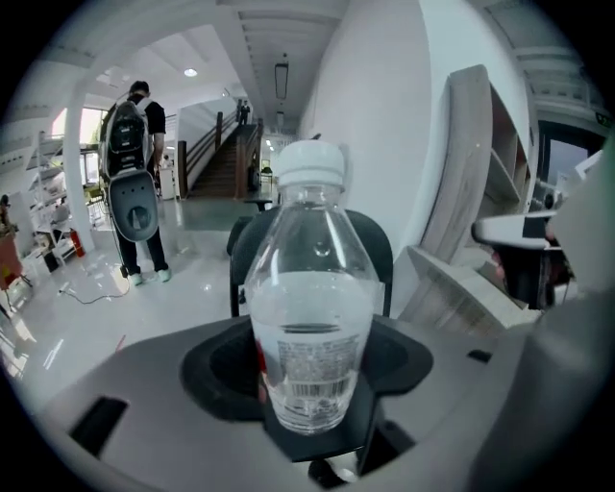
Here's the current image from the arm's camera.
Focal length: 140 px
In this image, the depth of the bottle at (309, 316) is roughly 2.1 in.
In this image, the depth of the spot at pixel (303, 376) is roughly 2.2 in.
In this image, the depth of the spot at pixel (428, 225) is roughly 15.0 in.
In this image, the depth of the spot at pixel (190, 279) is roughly 40.1 in.
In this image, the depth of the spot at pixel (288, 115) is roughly 127.9 in.
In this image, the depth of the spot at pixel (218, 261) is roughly 50.3 in.
